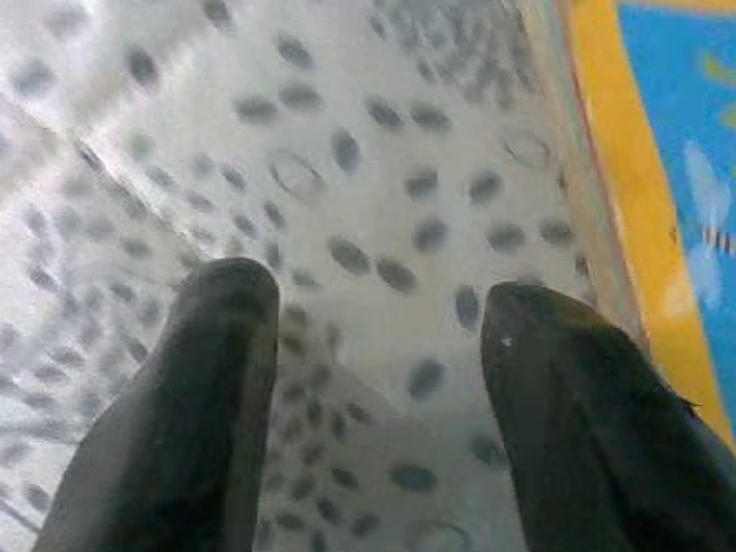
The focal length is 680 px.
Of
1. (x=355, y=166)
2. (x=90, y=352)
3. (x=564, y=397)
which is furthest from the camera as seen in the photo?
(x=355, y=166)

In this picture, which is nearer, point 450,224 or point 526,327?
point 526,327

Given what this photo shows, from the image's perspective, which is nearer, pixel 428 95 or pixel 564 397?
pixel 564 397

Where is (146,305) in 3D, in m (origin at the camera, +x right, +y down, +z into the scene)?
(-0.038, 0.005, 0.113)

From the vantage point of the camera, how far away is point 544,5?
154 millimetres

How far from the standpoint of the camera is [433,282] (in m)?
0.127

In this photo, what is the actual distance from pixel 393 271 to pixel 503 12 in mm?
68

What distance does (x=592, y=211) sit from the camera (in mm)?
139

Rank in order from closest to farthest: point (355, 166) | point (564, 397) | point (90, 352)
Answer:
point (564, 397)
point (90, 352)
point (355, 166)

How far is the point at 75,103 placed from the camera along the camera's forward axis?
0.120m

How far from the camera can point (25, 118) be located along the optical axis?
0.117 m

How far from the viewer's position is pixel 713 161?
0.147m

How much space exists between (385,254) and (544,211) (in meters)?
0.035

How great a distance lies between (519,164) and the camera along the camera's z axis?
5.48 inches

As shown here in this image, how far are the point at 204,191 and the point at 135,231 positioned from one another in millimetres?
14

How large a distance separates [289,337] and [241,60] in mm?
56

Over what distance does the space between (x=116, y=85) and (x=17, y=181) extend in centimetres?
2.6

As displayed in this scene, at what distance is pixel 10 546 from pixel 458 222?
0.305ft

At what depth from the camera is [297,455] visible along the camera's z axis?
11.2 cm

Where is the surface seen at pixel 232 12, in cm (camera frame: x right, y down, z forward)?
(-2.7, -5.3, 13.4)

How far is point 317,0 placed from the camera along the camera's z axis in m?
0.139

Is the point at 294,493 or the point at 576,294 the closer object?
the point at 294,493

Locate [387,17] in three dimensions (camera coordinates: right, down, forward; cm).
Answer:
(0.4, -5.5, 14.3)
